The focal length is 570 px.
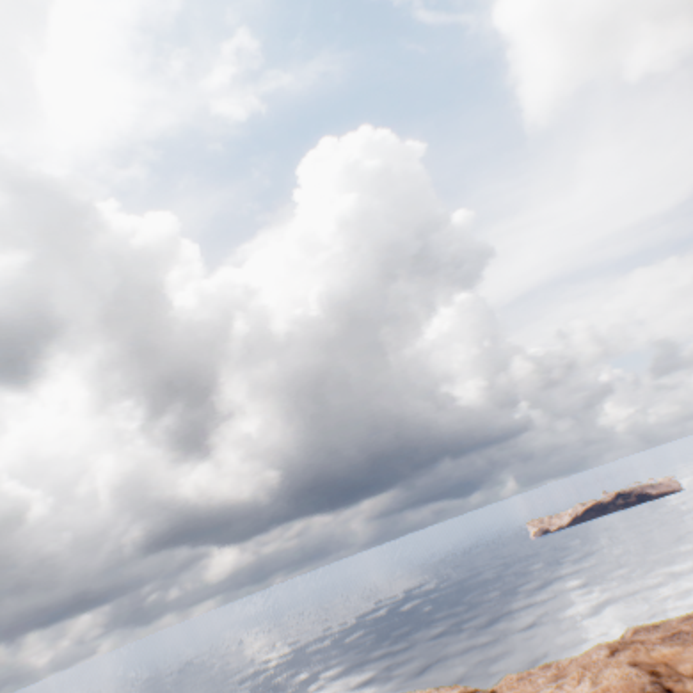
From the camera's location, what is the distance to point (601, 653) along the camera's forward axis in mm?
42895

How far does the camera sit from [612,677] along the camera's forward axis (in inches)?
1501

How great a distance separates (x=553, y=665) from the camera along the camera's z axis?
51261mm

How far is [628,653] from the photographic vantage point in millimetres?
42312

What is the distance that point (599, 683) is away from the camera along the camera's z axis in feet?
127
